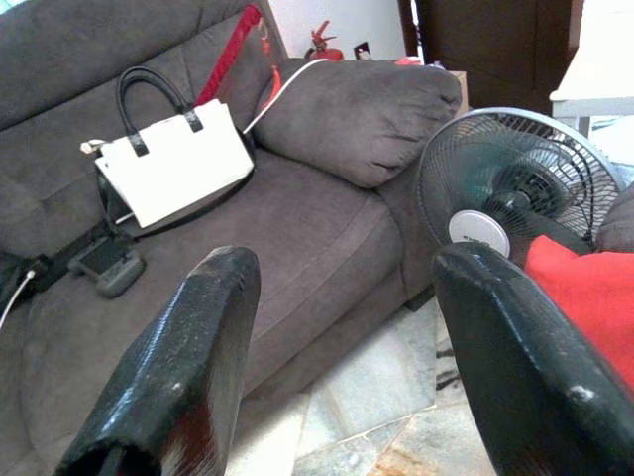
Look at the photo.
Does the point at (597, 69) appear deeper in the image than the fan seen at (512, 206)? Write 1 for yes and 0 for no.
1
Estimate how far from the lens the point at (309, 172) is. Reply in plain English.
Somewhere near 33.5 inches.
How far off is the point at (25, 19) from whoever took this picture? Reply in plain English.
Roughly 34.2 inches from the viewpoint.
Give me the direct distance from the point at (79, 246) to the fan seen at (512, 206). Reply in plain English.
Looks like 34.8 inches.
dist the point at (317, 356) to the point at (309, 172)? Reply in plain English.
Around 15.5 inches, point to point.
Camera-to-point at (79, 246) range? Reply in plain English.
Approximately 35.1 inches.
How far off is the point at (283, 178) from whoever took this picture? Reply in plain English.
It's 33.8 inches away.
